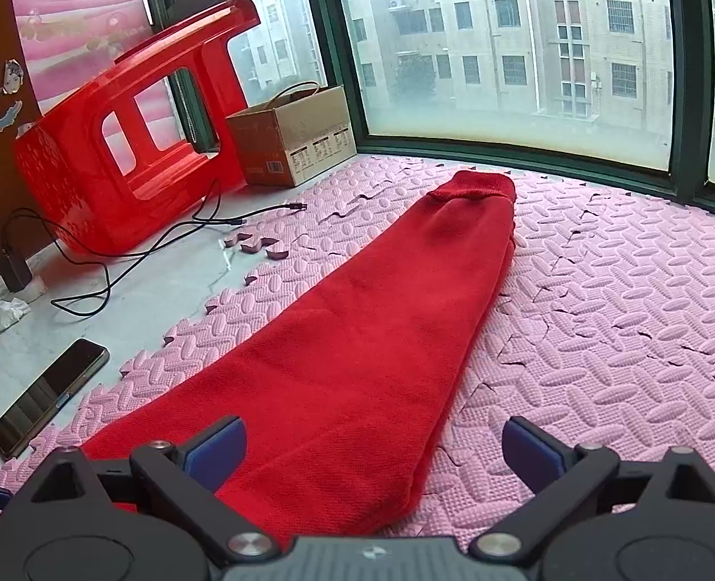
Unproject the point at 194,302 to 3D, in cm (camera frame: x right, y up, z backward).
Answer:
(-18.2, -1.2, -44.7)

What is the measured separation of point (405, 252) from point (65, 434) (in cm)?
33.8

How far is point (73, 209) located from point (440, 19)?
2.241ft

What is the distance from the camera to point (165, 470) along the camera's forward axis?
72 mm

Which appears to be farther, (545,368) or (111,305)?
(111,305)

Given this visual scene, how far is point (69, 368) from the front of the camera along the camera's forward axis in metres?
0.369

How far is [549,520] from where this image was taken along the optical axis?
0.058m

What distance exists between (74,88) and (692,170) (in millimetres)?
1306

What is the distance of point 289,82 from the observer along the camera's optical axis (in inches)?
33.24

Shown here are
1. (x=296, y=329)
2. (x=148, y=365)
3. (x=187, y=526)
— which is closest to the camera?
(x=187, y=526)

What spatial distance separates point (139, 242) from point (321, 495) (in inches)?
24.32

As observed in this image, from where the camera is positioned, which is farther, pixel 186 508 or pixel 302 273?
pixel 302 273

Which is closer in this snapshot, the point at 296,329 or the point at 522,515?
the point at 522,515

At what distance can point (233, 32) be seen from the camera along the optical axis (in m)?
0.674

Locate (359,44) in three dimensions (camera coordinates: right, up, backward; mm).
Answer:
(0, 465, -701)

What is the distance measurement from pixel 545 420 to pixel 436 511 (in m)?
0.086

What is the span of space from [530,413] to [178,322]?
34.9 centimetres

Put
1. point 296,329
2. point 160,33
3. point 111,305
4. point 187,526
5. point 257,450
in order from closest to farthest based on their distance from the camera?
1. point 187,526
2. point 257,450
3. point 296,329
4. point 111,305
5. point 160,33

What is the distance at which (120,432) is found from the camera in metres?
0.205

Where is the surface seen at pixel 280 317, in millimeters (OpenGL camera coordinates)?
(-56, -19, -306)

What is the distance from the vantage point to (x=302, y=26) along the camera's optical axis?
2.401 ft

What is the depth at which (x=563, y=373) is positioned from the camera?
251 mm

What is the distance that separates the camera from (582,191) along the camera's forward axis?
0.468 metres
